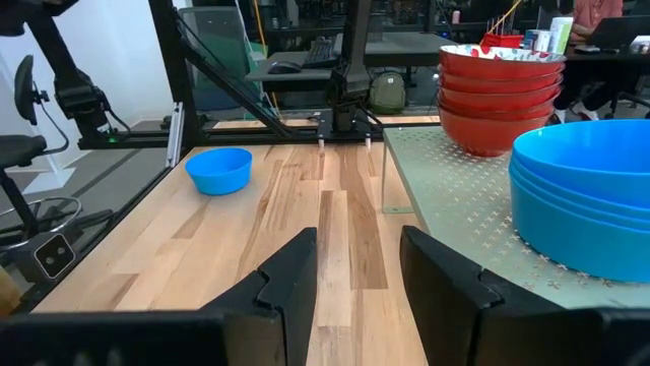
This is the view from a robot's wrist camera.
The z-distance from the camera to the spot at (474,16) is three hundred twelve centimetres.
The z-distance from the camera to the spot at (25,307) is thirty-seven centimetres.
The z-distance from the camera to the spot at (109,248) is forty-six centimetres.
